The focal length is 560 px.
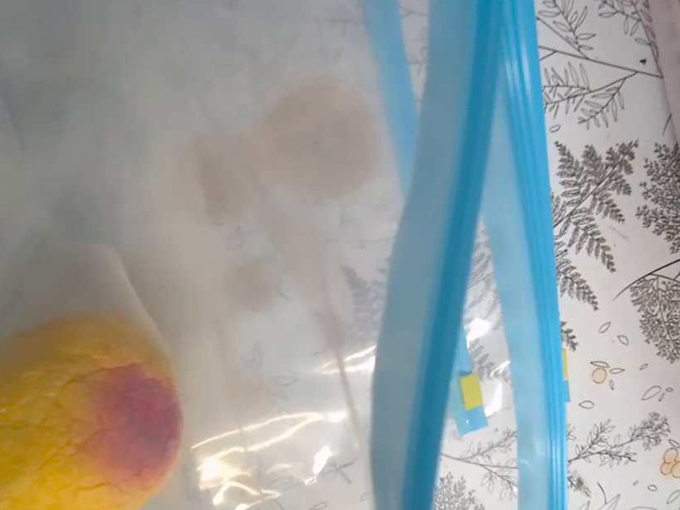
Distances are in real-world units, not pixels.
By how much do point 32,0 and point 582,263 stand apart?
0.22 meters

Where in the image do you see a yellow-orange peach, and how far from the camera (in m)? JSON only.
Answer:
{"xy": [45, 434], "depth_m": 0.173}

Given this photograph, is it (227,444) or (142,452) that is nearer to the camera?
(142,452)

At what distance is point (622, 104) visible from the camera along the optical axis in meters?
0.24

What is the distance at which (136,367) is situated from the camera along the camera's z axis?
7.43 inches

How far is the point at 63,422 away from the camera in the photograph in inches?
6.87

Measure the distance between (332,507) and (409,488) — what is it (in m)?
0.17

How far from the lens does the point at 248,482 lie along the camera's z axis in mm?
226

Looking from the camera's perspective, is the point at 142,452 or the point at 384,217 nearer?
the point at 142,452

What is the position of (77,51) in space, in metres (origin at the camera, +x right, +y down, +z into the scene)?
(-0.085, -0.062, 0.204)

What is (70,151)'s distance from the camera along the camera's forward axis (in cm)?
20.6

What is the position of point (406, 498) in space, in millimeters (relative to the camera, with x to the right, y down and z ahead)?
(10, 35, 83)

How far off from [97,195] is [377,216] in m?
0.10

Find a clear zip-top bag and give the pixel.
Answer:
(153, 174)

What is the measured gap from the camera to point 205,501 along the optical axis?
22.5 cm

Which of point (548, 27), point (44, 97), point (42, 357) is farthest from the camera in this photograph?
point (548, 27)

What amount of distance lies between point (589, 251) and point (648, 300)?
4.0 centimetres

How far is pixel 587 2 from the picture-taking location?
0.23 m

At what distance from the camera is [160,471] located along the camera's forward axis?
0.19m
